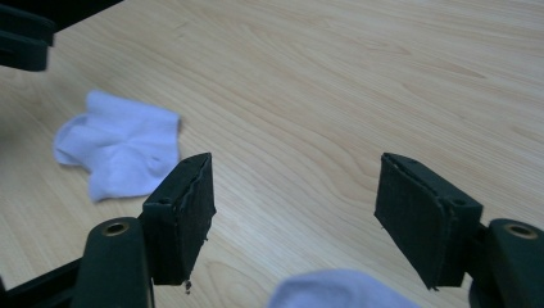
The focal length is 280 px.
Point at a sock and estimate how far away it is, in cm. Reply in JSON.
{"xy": [118, 140], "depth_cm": 23.2}
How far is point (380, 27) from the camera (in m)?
0.32
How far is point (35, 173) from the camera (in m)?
0.23
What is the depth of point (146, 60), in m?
0.33
